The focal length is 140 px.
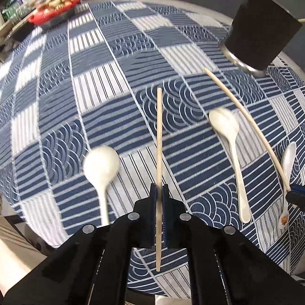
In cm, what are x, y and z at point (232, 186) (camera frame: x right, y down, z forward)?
(10.9, 4.7, 17.1)

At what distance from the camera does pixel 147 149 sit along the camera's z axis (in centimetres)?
17.5

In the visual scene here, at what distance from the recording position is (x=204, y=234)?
2.51 inches

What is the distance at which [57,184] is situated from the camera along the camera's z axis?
0.159 meters

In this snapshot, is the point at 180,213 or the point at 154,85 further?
the point at 154,85

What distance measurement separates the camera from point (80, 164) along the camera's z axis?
0.168 m

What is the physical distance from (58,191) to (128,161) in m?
0.105

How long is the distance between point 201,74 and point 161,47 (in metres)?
0.091

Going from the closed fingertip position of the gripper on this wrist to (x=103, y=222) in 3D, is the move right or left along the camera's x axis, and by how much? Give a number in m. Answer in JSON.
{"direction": "left", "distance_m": 0.063}

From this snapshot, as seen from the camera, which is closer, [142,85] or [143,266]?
[143,266]

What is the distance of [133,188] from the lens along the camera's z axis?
0.540 feet

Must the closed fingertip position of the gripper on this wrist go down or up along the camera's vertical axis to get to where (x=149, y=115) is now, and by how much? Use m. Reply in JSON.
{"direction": "up", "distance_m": 0.085}

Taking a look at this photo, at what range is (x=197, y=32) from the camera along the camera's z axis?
23.6cm

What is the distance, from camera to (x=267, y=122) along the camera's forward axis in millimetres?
196

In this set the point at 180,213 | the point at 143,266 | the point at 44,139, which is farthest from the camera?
the point at 44,139

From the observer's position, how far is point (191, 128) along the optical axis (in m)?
0.184

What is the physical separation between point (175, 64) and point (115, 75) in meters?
0.099

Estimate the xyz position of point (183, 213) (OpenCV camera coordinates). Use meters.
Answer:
(0.019, 0.038, 0.083)

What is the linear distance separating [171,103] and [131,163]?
3.86 inches

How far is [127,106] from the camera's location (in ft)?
0.610

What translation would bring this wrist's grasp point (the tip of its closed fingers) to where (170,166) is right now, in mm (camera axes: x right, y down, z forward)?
(18, -20, 42)

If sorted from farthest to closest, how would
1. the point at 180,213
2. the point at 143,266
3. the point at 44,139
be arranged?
the point at 44,139 > the point at 143,266 > the point at 180,213

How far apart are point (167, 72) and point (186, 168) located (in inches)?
5.86

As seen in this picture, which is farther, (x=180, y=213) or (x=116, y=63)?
(x=116, y=63)

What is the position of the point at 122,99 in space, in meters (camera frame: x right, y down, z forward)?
(-0.042, -0.074, 0.188)

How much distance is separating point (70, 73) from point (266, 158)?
36.1cm

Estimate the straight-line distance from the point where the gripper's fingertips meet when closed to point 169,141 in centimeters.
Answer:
7.2
